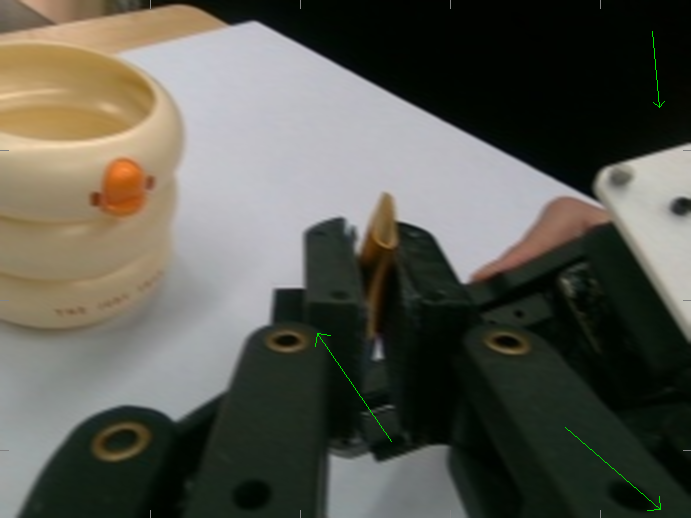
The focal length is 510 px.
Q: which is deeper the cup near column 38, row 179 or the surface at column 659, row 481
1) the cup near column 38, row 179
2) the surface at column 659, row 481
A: 1)
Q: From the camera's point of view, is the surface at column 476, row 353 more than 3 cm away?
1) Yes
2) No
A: 1)
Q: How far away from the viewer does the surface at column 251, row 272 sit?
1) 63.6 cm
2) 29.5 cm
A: 2)
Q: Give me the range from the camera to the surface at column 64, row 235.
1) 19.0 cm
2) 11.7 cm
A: 1)
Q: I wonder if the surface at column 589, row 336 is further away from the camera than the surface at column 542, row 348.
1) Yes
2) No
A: 1)
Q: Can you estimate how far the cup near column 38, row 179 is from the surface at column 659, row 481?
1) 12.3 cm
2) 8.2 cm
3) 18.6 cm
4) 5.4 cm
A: 3)
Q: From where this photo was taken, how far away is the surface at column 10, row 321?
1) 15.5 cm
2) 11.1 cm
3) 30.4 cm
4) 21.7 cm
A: 4)
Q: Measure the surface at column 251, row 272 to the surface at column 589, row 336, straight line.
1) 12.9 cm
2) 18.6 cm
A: 2)
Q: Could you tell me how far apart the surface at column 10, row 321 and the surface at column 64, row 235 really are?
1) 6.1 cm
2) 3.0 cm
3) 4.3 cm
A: 1)
